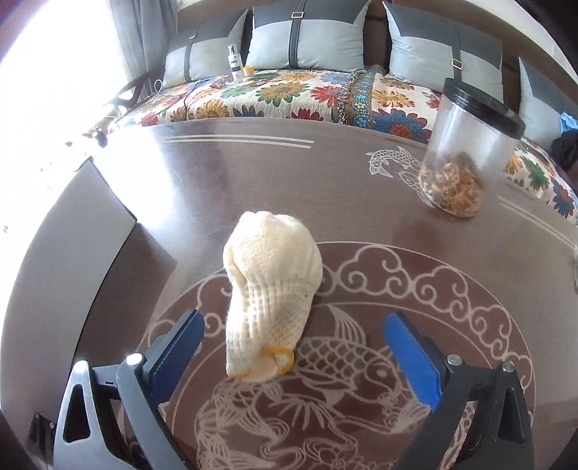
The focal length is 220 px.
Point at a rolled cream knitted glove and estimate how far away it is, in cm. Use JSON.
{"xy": [271, 286], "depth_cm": 11.2}
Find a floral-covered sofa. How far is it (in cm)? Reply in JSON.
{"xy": [289, 94], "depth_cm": 53.4}
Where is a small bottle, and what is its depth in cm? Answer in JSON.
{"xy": [236, 62], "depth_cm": 62.0}
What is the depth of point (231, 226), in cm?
19.6
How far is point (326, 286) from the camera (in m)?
0.158
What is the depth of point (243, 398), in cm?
12.0
